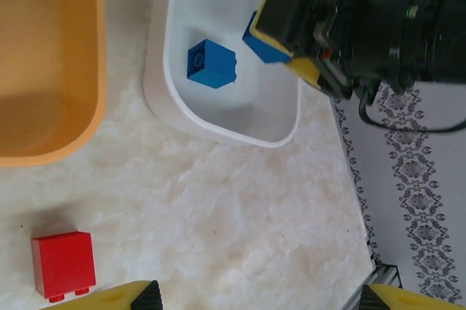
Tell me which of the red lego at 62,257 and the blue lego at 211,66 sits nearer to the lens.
red lego
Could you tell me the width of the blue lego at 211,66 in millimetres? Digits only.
51
